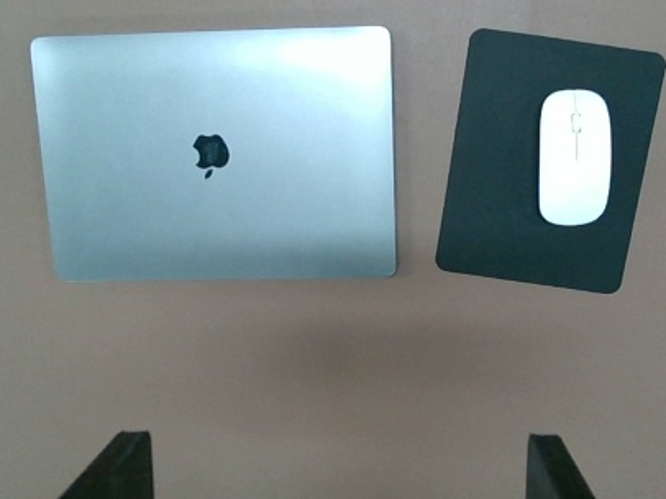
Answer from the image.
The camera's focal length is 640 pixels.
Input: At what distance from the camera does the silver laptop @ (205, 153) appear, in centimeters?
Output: 53.6 cm
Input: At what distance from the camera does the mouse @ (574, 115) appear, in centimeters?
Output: 51.0 cm
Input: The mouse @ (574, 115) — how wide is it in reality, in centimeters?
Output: 5.9 cm
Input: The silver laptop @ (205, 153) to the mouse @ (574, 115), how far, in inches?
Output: 12.0 in
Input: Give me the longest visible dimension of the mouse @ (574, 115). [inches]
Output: 4.4 in
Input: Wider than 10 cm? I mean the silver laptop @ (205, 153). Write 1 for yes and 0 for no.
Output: 1
